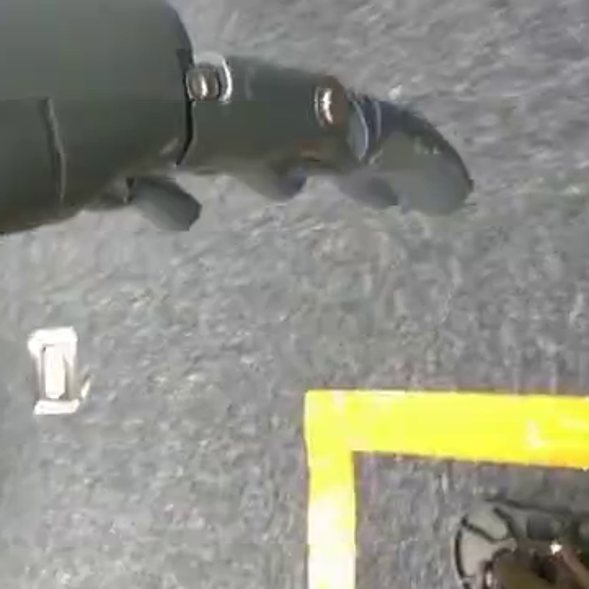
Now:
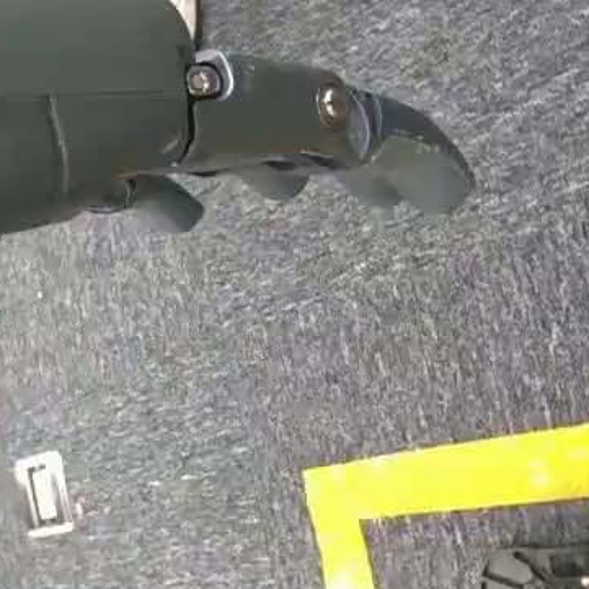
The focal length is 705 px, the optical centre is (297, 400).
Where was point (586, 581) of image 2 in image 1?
[556, 548]
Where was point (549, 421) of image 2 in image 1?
[554, 388]
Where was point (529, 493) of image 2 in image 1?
[521, 454]
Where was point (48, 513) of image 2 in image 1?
[55, 389]
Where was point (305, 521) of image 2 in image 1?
[300, 440]
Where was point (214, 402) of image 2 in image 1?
[230, 309]
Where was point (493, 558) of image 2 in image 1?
[474, 509]
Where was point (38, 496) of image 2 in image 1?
[47, 372]
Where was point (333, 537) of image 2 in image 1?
[324, 461]
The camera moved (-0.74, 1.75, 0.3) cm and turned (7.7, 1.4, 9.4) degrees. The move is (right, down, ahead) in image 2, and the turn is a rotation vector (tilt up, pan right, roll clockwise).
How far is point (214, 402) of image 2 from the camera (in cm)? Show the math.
In image 1: (230, 309)
Lens distortion: small
Corrected for the turn = (230, 309) rotated by (-7.7, -1.4, -9.4) degrees = (207, 417)
Parallax in y = 417 − 402 = 15 px
Pixels from centre = 417 − 400 = 17 px
Depth = (focal length × move down − pixels from centre × move ahead) ÷ parallax = (705 × 1.75 − 17 × 0.3) ÷ 15 = (1233.75 − 5.1) ÷ 15 = 1228.65 ÷ 15 = 81.9 cm
